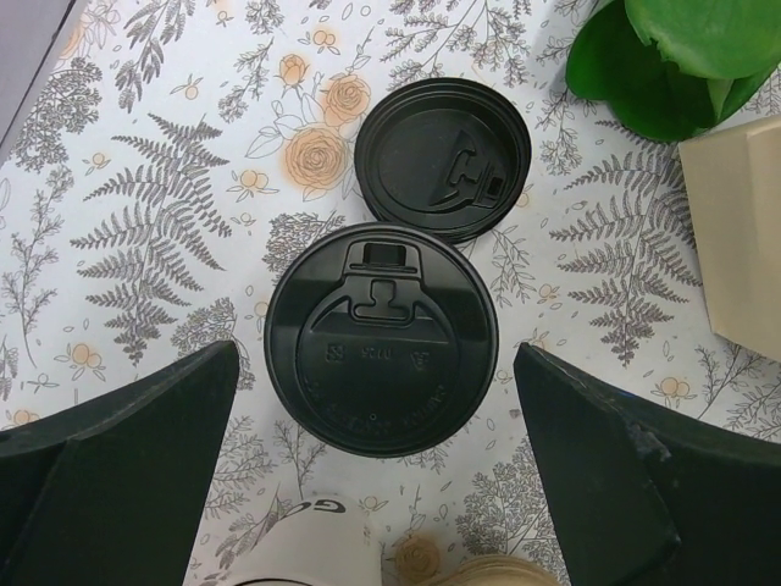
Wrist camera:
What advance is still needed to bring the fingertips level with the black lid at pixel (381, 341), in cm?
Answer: The black lid at pixel (381, 341) is 1.8 cm ahead.
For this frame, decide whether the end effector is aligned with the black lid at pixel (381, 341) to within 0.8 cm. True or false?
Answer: false
